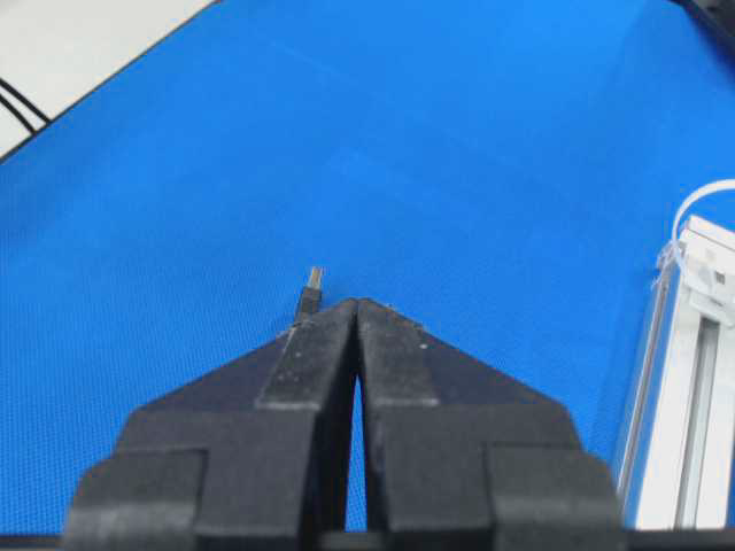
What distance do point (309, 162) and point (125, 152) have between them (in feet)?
0.262

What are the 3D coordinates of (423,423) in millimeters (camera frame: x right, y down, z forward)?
(7, 16, 86)

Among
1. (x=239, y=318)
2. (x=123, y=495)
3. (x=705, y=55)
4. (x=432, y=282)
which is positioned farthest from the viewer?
(x=705, y=55)

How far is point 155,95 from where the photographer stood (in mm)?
345

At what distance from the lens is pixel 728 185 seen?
0.260m

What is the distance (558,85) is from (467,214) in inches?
5.31

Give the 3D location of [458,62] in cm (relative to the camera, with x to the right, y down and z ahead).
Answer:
(5.4, -12.5, 41.9)

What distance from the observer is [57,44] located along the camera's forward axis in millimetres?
359

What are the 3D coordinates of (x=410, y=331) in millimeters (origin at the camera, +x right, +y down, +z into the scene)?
(7, 7, 116)

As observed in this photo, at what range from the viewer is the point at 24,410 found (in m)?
0.237

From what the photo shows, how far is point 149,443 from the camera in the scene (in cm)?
8.6

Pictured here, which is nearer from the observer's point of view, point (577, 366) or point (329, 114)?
point (577, 366)

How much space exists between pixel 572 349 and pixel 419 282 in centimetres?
6.7

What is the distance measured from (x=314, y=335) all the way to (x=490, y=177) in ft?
0.819

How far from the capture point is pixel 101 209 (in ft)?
0.971

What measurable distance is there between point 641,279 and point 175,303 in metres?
0.203

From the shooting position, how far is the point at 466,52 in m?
0.427

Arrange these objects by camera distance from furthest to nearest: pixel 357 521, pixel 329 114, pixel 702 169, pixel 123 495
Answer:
pixel 702 169 > pixel 329 114 > pixel 357 521 > pixel 123 495

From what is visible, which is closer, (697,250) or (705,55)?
(697,250)

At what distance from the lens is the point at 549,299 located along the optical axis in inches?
12.43

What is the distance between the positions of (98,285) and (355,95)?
17.0 cm

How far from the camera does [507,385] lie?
104 mm

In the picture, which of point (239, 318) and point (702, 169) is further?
point (702, 169)
